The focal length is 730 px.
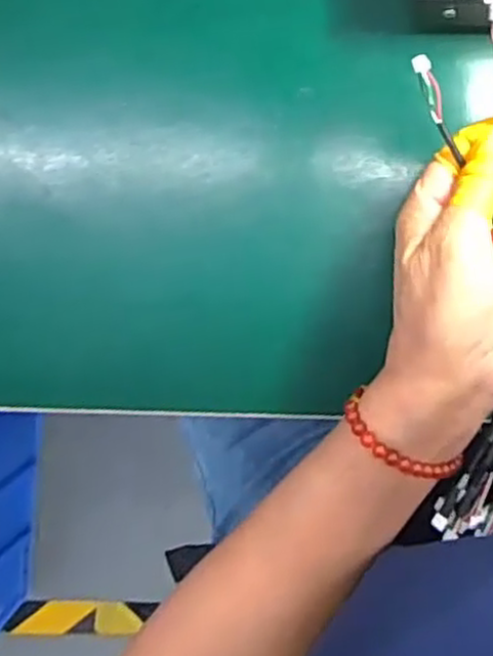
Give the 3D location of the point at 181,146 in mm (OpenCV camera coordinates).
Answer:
(-32, -94, 370)

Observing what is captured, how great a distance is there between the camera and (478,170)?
0.280m

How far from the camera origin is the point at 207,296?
37.9 cm

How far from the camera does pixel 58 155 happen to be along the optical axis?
0.379 metres

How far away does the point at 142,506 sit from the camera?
1309 millimetres

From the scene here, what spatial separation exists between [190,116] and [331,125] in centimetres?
7.3

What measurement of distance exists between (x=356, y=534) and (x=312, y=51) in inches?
8.93

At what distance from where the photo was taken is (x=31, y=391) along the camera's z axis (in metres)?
0.393

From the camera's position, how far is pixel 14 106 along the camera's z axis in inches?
15.03

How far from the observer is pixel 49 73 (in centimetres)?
38.0

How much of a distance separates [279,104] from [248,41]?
3.8cm

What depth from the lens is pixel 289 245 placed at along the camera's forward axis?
1.199 ft

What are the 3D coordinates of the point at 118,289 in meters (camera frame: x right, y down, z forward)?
(-0.062, -0.024, 0.386)

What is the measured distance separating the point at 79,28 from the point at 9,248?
0.385 feet

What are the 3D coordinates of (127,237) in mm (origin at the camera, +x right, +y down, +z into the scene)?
(-58, -49, 381)

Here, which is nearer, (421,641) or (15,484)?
(421,641)

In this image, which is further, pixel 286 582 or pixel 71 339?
pixel 71 339

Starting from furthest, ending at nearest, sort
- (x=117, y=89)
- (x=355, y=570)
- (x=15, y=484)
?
1. (x=15, y=484)
2. (x=117, y=89)
3. (x=355, y=570)

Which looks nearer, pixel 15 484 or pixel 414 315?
pixel 414 315

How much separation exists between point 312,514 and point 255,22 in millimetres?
236

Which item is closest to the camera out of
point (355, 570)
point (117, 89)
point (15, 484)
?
point (355, 570)

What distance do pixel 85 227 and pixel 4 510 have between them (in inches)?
33.45

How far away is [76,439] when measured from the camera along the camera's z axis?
126.2 centimetres
